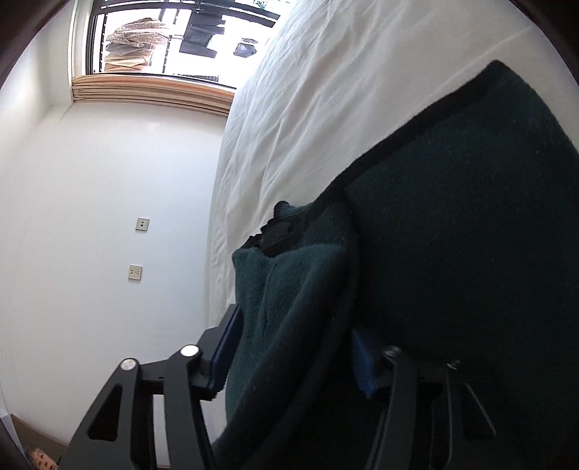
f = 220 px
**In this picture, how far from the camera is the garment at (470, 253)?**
Roughly 65 mm.

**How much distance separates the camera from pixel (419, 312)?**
Roughly 82 mm.

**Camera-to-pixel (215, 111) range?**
Roughly 2091 mm.

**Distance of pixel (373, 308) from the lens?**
Roughly 103 mm.

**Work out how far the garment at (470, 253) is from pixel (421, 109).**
Roughly 87 mm.

